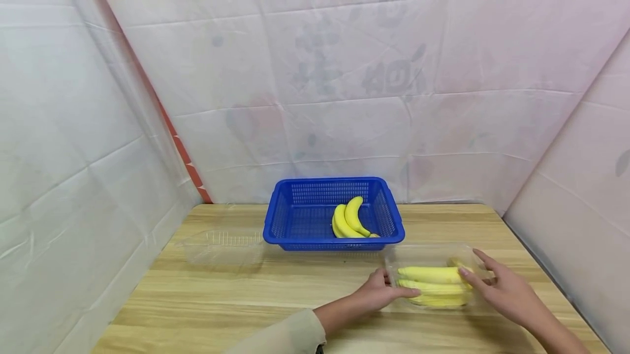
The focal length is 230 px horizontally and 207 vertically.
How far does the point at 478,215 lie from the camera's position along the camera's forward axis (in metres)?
0.682

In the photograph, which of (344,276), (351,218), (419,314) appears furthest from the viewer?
(351,218)

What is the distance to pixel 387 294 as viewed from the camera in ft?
1.389

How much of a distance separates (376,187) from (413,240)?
195mm

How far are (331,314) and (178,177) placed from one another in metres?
0.626

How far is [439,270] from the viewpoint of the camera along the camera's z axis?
0.491 m

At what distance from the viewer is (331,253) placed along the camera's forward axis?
24.18 inches

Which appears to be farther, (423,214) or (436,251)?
(423,214)

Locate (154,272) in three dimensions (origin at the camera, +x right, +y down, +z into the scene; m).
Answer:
(-0.414, 0.283, 0.607)

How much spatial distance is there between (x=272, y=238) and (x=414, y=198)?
48.8 cm

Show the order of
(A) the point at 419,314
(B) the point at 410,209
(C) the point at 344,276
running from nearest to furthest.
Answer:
(A) the point at 419,314 → (C) the point at 344,276 → (B) the point at 410,209

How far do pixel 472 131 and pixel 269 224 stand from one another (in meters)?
0.593

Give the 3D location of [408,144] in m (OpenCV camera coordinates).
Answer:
(0.275, -0.102, 0.640)

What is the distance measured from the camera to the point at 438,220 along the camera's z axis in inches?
26.55

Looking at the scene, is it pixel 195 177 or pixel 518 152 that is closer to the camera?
pixel 518 152

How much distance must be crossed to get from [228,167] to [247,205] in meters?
0.171

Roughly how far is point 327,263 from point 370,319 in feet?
0.552

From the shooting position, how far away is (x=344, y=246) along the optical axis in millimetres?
580

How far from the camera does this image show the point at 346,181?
2.450 ft

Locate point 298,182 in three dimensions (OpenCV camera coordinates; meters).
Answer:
(-0.037, 0.020, 0.752)

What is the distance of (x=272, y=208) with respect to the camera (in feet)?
2.123

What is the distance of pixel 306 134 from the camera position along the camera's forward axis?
0.637 m

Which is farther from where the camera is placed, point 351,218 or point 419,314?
point 351,218
